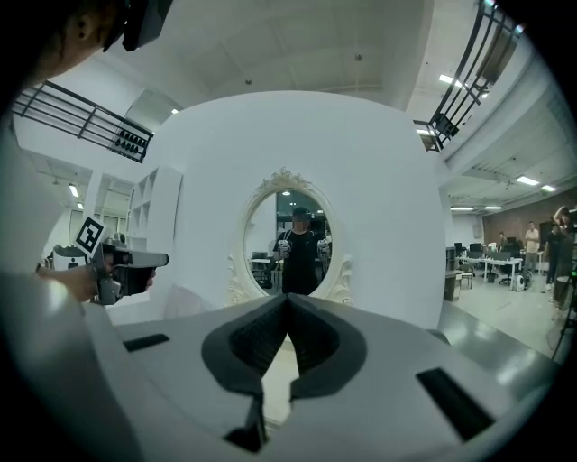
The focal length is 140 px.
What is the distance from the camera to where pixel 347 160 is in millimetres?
602

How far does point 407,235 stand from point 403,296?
0.283m

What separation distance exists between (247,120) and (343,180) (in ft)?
2.835

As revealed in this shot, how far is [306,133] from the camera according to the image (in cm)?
68.2

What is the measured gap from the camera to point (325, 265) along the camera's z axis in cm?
59.9

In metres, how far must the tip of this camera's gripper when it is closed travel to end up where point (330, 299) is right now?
0.542

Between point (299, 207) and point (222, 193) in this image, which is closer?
point (299, 207)

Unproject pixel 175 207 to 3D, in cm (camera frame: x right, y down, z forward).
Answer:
(-103.0, -19.1, 102.6)

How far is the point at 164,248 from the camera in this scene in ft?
2.988

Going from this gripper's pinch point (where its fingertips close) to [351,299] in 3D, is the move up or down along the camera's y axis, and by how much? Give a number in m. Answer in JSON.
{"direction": "down", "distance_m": 0.255}

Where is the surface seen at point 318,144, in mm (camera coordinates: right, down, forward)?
(164, -452, 653)

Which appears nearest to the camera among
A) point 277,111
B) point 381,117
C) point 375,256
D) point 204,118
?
point 375,256

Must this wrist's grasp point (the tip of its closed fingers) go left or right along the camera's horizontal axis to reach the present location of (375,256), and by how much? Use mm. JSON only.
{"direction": "right", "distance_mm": 389}

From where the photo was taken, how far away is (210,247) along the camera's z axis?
2.599 ft

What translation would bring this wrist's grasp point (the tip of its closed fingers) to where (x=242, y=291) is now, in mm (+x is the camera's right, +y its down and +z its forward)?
(-230, 278, 550)

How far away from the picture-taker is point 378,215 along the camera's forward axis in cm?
54.3

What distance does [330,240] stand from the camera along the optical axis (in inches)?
23.73

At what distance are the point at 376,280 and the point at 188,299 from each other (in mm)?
1146

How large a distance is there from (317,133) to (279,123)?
0.284 m

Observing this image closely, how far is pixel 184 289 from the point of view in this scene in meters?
0.845

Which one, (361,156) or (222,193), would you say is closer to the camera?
(361,156)

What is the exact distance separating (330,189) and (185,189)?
1181 millimetres

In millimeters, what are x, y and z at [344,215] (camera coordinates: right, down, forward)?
(255, -62, 581)

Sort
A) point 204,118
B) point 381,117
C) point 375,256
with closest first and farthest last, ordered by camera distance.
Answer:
point 375,256 < point 381,117 < point 204,118

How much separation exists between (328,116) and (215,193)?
2.837 ft

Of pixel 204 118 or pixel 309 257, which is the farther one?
pixel 204 118

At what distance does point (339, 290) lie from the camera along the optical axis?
0.537 metres
